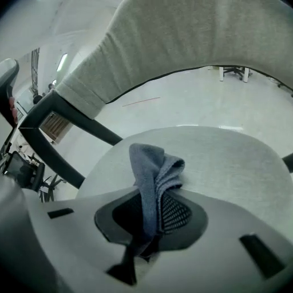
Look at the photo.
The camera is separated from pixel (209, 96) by 0.87 meters.
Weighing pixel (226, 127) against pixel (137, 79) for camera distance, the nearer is pixel (137, 79).
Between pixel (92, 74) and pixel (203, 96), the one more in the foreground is pixel (92, 74).
